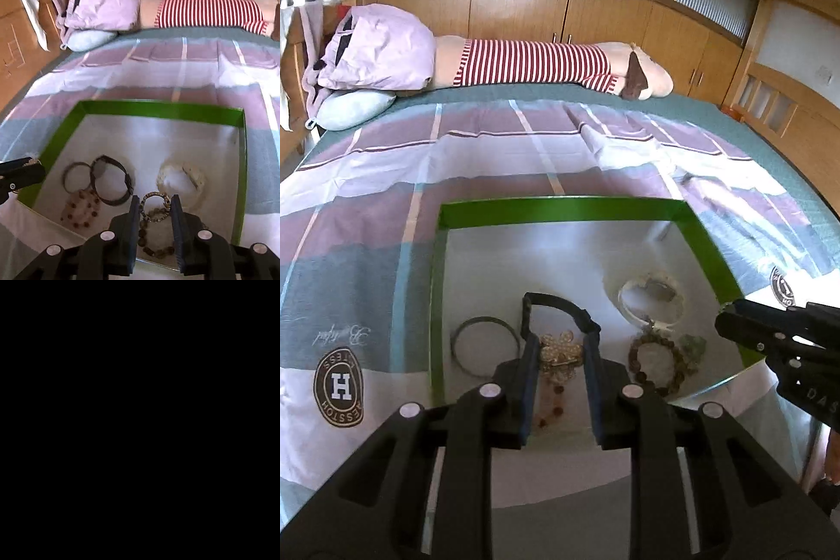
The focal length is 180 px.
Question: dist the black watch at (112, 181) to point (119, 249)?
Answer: Somewhere around 8.1 in.

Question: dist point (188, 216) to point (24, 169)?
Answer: Somewhere around 5.5 in.

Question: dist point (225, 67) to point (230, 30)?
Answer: Somewhere around 18.9 in.

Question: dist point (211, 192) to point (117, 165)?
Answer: Somewhere around 5.8 in.

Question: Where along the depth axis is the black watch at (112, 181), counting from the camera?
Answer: It's 10.8 in away.

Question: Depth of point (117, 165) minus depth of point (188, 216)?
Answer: 7.5 in farther.

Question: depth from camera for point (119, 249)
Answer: Looks like 2.8 in.

